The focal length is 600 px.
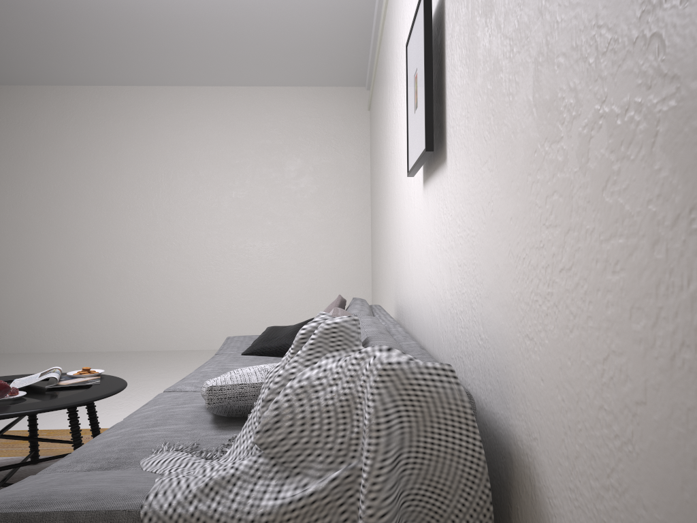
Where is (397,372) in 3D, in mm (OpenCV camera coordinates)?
(50, 220, 1200)

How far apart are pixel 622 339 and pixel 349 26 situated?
5.39 metres

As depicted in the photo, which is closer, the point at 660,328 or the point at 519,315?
the point at 660,328

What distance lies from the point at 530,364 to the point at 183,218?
22.2 feet

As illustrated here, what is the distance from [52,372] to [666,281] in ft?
9.25

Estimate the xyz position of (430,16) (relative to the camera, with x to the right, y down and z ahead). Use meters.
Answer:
(0.20, -0.83, 2.04)

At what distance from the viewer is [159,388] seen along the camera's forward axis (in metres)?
4.94

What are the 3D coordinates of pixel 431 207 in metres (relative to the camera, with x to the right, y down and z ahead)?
(0.23, -0.22, 2.38)

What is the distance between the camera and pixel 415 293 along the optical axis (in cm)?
293

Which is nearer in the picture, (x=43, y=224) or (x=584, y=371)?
(x=584, y=371)

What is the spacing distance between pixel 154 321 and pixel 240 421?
577cm

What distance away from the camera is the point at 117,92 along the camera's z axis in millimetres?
7312

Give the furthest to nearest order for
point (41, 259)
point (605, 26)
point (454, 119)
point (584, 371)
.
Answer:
point (41, 259) → point (454, 119) → point (584, 371) → point (605, 26)

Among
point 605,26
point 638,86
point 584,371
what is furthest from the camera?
point 584,371

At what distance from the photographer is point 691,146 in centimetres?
61

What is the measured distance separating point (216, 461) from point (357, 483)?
0.54 m

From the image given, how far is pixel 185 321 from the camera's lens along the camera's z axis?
7321 mm

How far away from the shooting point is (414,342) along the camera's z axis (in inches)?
79.2

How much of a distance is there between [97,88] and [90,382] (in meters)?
5.65

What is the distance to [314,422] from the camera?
1249 millimetres

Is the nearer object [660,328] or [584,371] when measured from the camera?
[660,328]

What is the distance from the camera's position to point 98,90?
24.0 ft

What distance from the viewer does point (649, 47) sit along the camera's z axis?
27.0 inches
